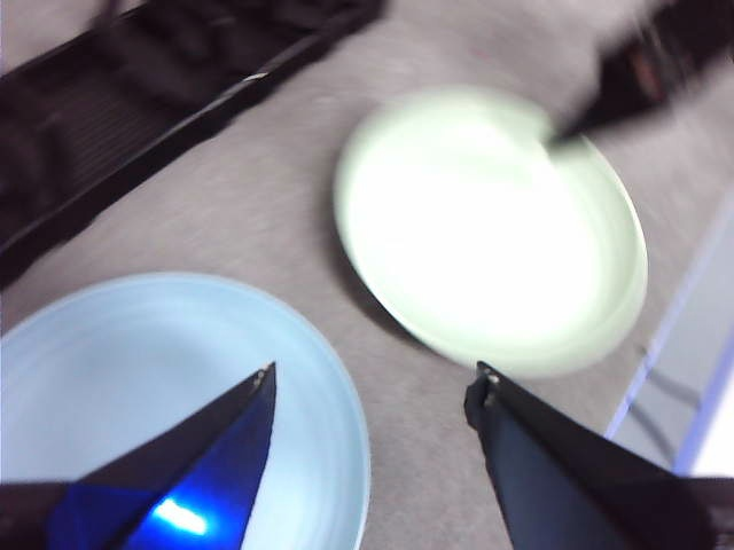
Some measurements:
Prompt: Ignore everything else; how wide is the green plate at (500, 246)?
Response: approx. 23.4 cm

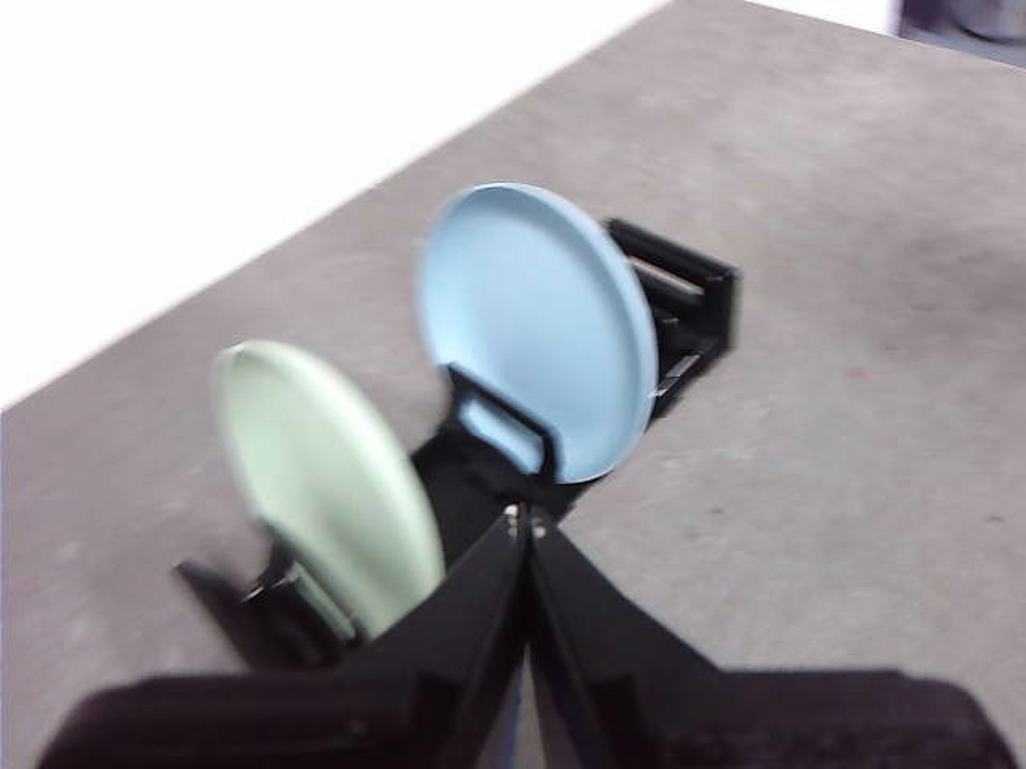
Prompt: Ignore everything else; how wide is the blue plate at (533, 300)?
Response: approx. 19.1 cm

